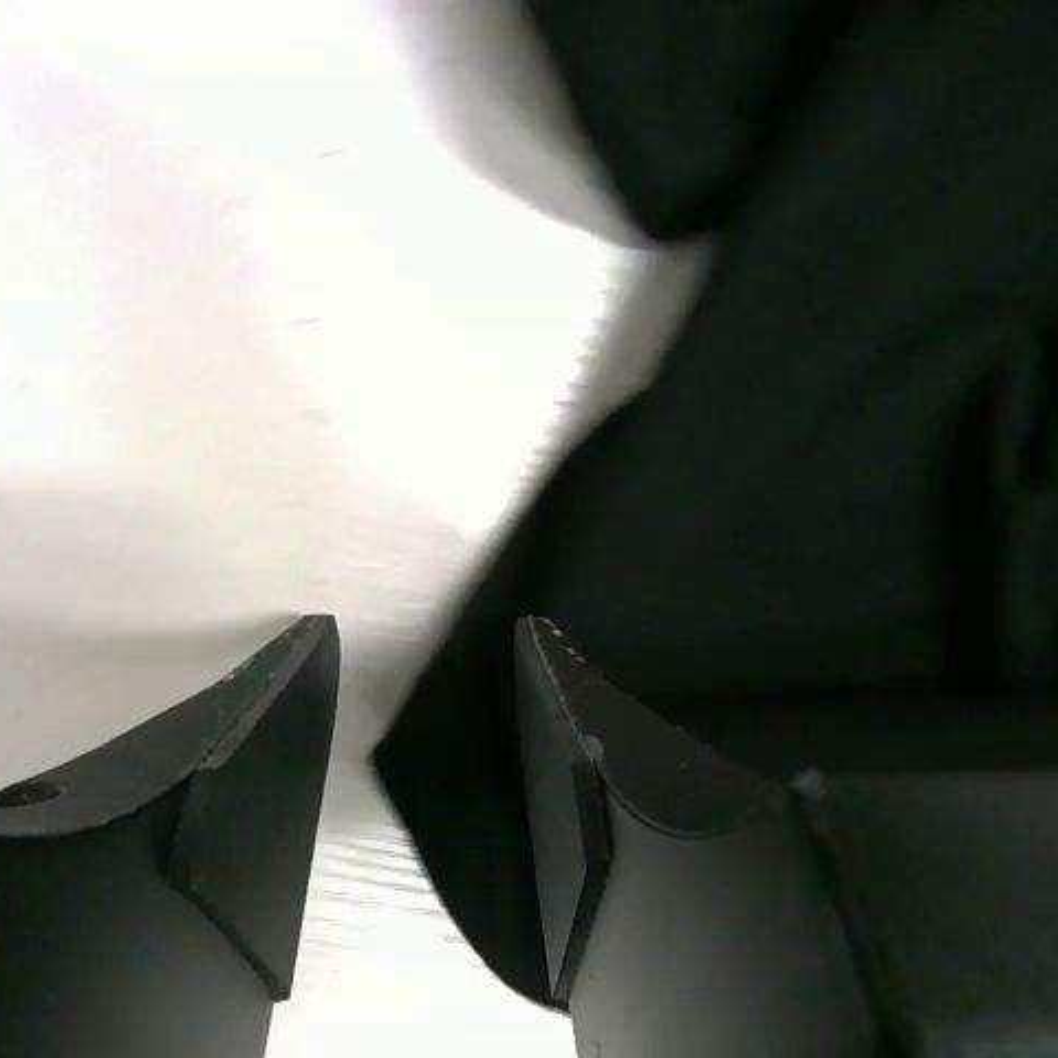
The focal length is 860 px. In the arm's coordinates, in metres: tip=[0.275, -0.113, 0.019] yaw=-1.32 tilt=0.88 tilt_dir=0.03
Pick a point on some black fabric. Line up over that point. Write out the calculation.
Black fabric: pixel (889, 461)
Spot straight below the gripper: (408, 628)
Offset right in the image: about 0.098 m
Offset up in the image: about 0.031 m
Image right, in the arm's axes = (cos(yaw), sin(yaw)) = (cos(-1.32), sin(-1.32)) = (0.248, -0.969)
Image up, in the arm's axes = (-sin(yaw), cos(yaw)) = (0.969, 0.248)
Move = offset right * image right + offset up * image up = 0.098 * (0.248, -0.969) + 0.031 * (0.969, 0.248) = (0.054, -0.087) m
New position = tip + move = (0.275, -0.113) + (0.054, -0.087) = (0.329, -0.200) m
Length of the move = sqrt(0.054^2 + (-0.087)^2) = 0.102 m
Lined up before the move (within 0.02 m)? 0.102 >= 0.02, so no
